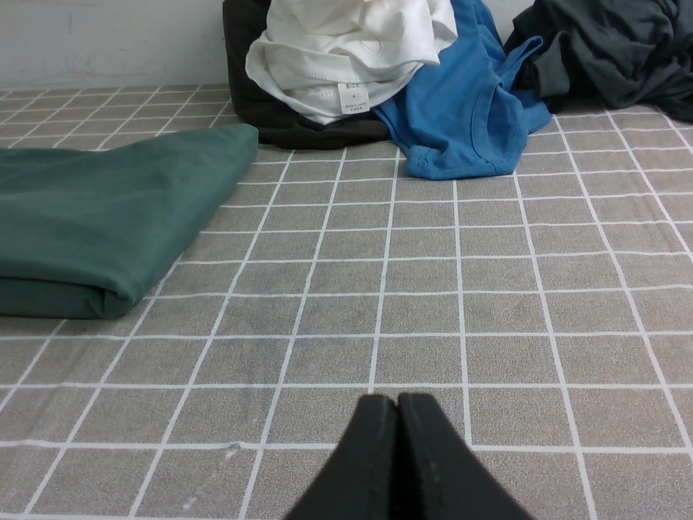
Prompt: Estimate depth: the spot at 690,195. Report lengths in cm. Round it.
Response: The camera is 44 centimeters from the spot at 690,195.

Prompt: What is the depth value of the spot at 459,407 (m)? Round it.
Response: It's 0.32 meters away.

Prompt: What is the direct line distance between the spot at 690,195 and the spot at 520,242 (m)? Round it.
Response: Best guess: 0.12 meters.

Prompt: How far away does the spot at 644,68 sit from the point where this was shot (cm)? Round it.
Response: It's roughly 53 centimeters from the lens.

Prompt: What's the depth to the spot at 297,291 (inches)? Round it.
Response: Estimated at 16 inches.

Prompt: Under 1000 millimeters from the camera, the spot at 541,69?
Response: Yep

